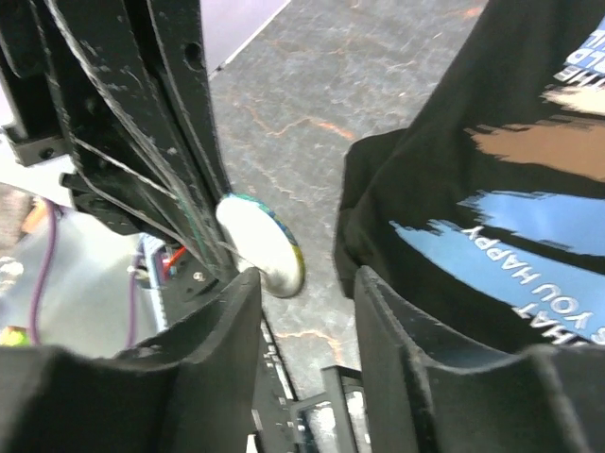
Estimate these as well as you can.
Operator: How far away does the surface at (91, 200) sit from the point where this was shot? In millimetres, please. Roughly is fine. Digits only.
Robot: 388
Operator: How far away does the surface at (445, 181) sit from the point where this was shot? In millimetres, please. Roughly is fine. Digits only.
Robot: 302
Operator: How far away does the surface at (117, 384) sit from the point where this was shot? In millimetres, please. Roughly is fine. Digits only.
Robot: 44
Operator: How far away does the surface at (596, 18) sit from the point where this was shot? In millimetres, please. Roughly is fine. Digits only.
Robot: 306
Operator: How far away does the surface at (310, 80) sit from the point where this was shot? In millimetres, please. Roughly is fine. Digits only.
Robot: 489
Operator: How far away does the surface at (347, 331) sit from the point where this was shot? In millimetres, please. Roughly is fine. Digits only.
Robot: 336
